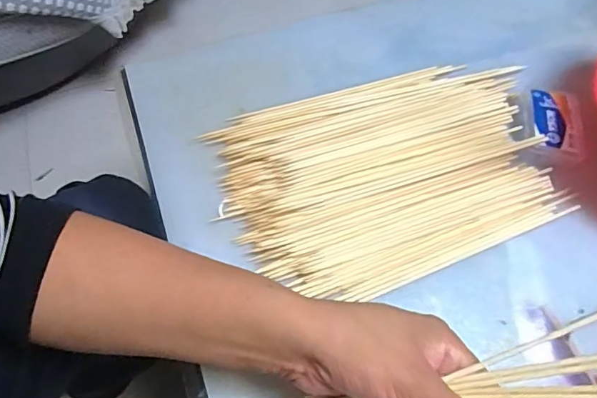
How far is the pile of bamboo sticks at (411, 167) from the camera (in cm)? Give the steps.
Endpoints: (221, 217), (542, 139)
Actual size ≈ 32.0 cm
Size in the image = sqrt((542 - 221)^2 + (217 - 139)^2) = 330 px
Focal length ≈ 480 px
Distance from the camera = focal length * actual size / size in the image = 480 * 32.0 / 330 = 46.5 cm
